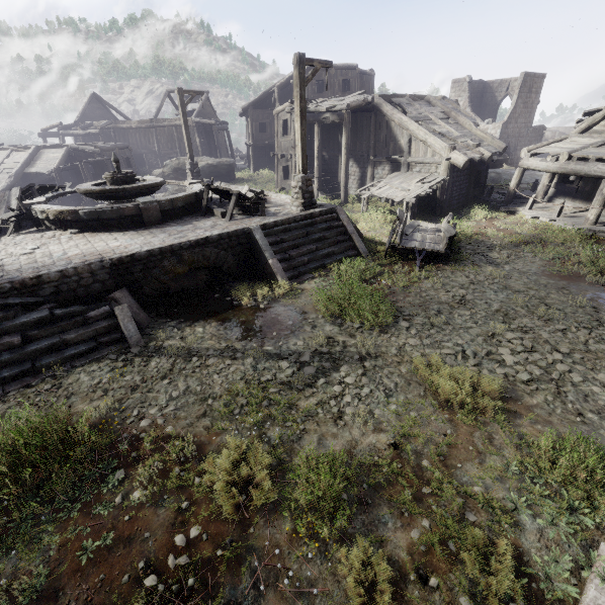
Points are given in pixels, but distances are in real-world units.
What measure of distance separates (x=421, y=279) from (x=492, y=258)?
338 cm

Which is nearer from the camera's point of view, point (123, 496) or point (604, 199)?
point (123, 496)

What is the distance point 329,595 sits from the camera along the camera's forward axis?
355 centimetres

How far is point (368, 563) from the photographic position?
3744 millimetres

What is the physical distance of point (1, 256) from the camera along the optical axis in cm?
846

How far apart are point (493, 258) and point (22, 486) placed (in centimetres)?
1321

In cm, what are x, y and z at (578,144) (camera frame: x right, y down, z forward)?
(1250, -719, 1472)

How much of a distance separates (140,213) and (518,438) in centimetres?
1147

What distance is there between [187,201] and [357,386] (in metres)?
9.35

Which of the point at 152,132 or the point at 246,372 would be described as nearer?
the point at 246,372

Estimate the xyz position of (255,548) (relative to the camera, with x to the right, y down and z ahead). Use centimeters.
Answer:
(-56, 295, 392)

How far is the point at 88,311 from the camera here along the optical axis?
24.3 ft

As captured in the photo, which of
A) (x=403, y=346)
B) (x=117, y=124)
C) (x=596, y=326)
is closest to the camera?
(x=403, y=346)

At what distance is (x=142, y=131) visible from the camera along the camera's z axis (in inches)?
1372

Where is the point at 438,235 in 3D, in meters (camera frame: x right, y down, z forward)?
(4.98, -2.47, 11.87)

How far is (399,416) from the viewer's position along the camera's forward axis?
213 inches

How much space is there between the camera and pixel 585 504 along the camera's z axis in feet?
13.3

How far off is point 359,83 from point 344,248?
86.4 ft

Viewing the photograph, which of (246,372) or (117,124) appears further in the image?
(117,124)

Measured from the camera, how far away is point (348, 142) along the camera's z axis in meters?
17.9

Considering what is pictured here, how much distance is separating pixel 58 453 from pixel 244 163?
4662cm

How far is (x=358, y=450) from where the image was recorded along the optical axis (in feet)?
16.0

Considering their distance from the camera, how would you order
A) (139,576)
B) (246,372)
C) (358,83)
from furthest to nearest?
1. (358,83)
2. (246,372)
3. (139,576)
